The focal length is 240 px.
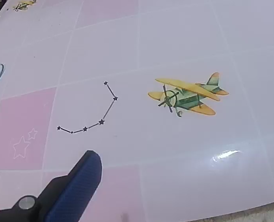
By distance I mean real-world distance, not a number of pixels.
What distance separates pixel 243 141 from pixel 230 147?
1.2cm

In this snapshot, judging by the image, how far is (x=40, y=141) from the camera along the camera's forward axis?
0.781 ft

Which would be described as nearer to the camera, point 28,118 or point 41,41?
point 28,118

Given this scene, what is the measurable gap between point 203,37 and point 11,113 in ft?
0.81

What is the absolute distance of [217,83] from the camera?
0.22 metres

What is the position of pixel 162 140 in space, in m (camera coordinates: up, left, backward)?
(-0.025, -0.021, -0.202)

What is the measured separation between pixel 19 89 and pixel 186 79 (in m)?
0.21

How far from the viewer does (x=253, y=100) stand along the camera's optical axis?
196 millimetres

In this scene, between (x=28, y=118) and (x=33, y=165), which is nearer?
(x=33, y=165)

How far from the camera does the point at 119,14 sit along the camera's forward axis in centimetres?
32.2

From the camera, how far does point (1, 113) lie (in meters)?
0.28

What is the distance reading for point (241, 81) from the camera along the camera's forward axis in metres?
0.21

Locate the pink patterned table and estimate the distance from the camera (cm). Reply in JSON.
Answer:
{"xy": [158, 33], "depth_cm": 27.7}

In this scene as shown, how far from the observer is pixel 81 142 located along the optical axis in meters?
0.22

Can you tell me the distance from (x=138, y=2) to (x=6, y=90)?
22.5 centimetres

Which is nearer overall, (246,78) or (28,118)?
(246,78)

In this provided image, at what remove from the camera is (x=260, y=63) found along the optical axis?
0.705 feet

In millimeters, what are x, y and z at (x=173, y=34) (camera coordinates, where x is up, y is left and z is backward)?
(88, -40, -269)
